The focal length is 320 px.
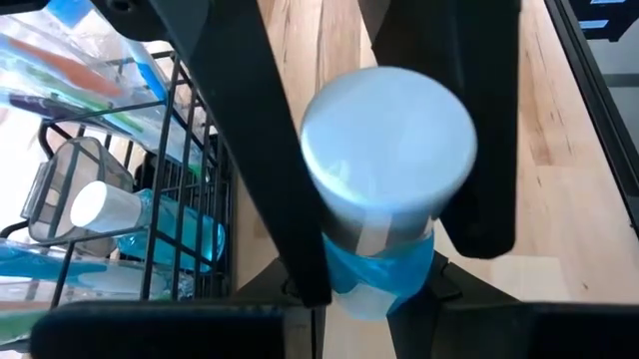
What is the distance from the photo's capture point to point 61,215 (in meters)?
0.157

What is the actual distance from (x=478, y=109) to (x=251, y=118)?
0.108 ft

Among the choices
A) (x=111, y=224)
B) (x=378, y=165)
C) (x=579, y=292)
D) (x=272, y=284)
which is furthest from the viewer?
(x=579, y=292)

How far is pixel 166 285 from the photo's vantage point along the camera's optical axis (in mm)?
182

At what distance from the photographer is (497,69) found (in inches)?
1.86

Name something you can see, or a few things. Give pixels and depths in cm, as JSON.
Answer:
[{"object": "white cap", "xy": [388, 150], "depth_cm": 4.0}]

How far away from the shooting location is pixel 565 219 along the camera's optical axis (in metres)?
0.220

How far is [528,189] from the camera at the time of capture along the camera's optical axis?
0.766 ft

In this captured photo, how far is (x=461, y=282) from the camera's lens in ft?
0.212

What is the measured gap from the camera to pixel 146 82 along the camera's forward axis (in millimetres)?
166

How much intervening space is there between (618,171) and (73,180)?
0.351 metres

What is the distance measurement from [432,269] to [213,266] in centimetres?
16.5

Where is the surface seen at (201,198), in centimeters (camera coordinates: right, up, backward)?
(-7.4, -1.0, -19.7)

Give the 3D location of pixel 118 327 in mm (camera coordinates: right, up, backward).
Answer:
(-23, -16, -36)

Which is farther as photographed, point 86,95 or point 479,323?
point 86,95

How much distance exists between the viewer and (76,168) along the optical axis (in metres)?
0.172

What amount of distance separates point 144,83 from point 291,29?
22.2 centimetres

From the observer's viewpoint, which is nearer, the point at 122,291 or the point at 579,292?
the point at 122,291
